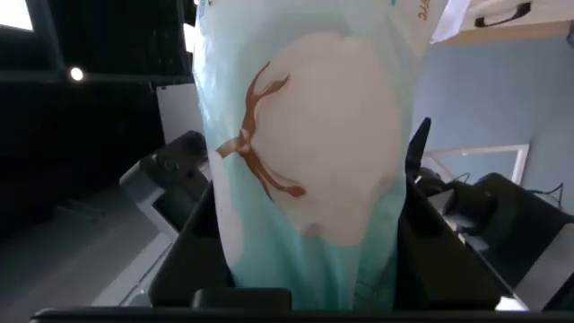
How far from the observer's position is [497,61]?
1.767 m
